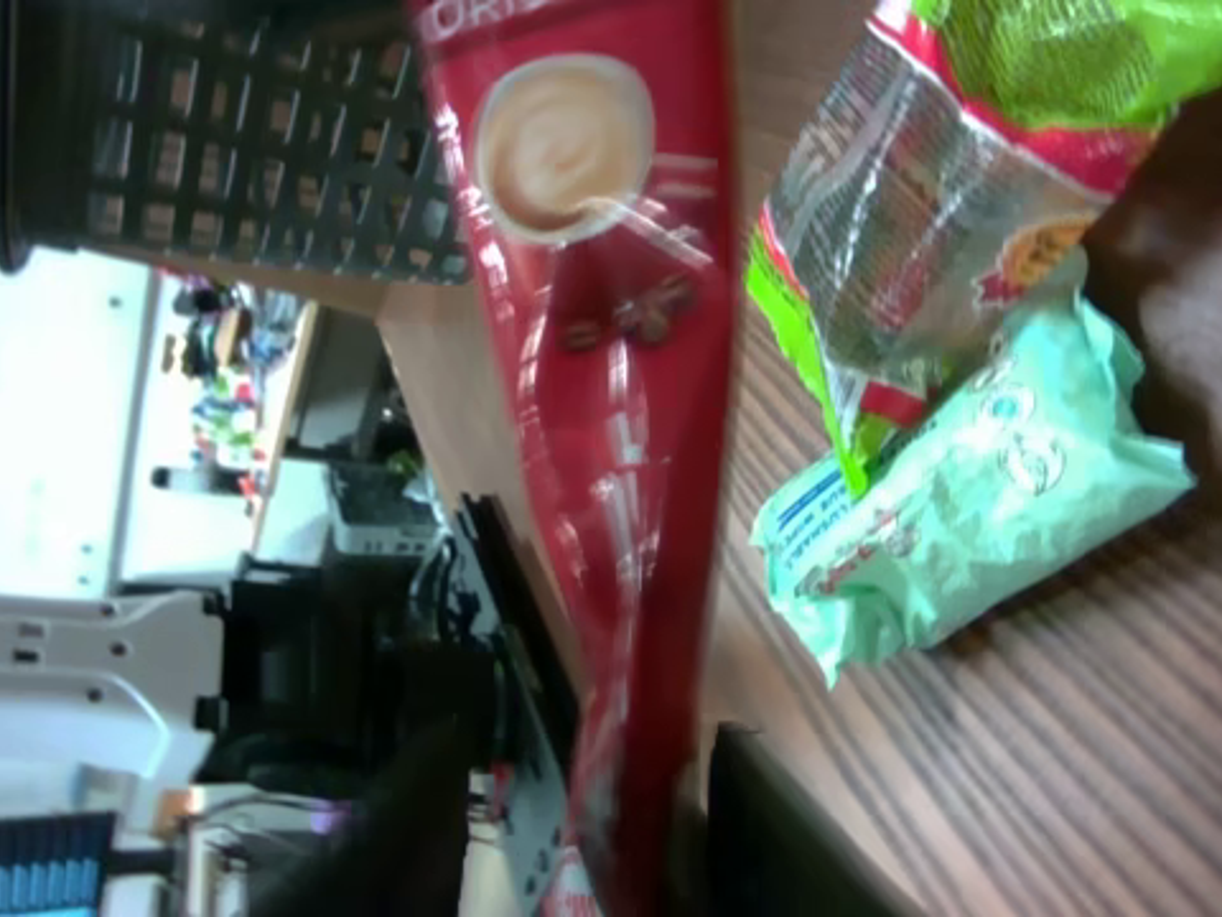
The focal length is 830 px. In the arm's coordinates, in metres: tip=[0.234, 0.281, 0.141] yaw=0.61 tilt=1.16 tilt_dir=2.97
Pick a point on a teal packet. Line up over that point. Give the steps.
Teal packet: at (1029, 475)
Spot straight below the gripper: (1219, 731)
Error right in the picture ~ -0.013 m
Error up in the picture ~ 0.053 m
Picture right, in the arm's axes = (cos(yaw), sin(yaw)) = (cos(0.61), sin(0.61)) = (0.820, 0.573)
Picture up, in the arm's axes = (-sin(yaw), cos(yaw)) = (-0.573, 0.820)
Move = error right * picture right + error up * picture up = -0.013 * (0.820, 0.573) + 0.053 * (-0.573, 0.820) = (-0.041, 0.036) m
Target = tip + move = (0.234, 0.281) + (-0.041, 0.036) = (0.193, 0.317) m
Distance to move = sqrt((-0.041)**2 + 0.036**2) = 0.055 m
Lined up before moving (within 0.02 m)? 0.055 >= 0.02, so no
